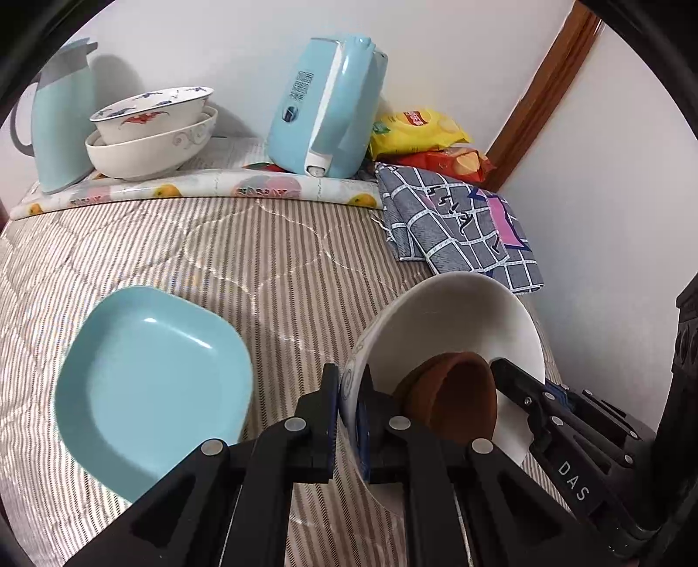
Prompt: Give the pixel coordinates of the folded checked cloth. If something is missing from the image, reply "none".
Response: (458,222)

Prompt: Which is nearer to us in this shot, the white bowl located at (471,313) or the surface at (231,250)? If something is missing from the image, reply "none".
Response: the white bowl located at (471,313)

Prompt: Give the pixel coordinates of a light blue square plate. If something is missing from the image, reply "none".
Response: (153,384)

